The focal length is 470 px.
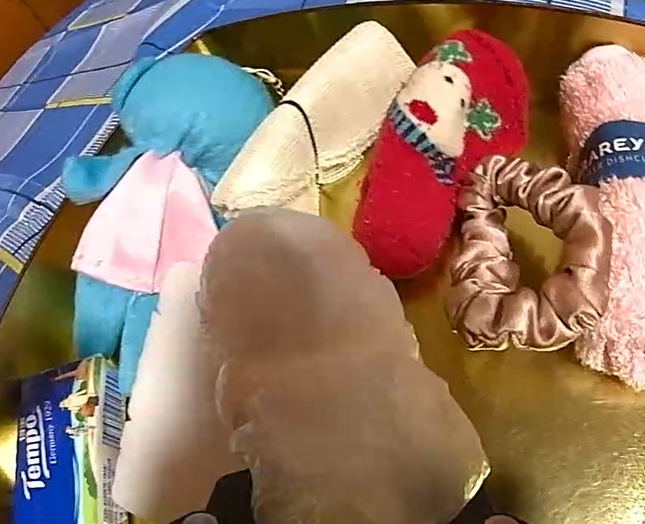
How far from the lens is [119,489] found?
146mm

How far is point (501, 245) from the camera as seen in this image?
14.4cm

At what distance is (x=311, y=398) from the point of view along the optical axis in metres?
0.079

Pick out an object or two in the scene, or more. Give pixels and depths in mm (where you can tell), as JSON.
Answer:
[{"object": "satin scrunchie", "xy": [527, 266]}, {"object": "crumpled clear plastic bag", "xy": [328, 381]}, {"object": "pink dishcloth roll", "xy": [642, 236], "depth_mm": 108}]

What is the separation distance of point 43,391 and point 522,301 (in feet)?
0.620

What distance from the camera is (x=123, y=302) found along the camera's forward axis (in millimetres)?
183

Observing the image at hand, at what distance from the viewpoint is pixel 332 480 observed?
0.235ft

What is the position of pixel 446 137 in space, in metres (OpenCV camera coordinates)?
(0.041, -0.042, 0.150)

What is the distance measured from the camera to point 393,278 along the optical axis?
0.160 m

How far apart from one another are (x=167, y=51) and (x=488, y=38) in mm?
271

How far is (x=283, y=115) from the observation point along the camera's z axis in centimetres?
16.7

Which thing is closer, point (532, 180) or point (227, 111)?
point (532, 180)

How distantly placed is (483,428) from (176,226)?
0.134 metres

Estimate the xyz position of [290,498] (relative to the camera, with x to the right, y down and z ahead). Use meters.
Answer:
(-0.006, 0.040, 0.072)

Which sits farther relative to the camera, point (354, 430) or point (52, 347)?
point (52, 347)

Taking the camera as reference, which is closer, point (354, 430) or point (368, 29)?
point (354, 430)

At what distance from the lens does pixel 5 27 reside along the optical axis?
66.0 cm

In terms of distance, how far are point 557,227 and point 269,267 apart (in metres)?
0.082
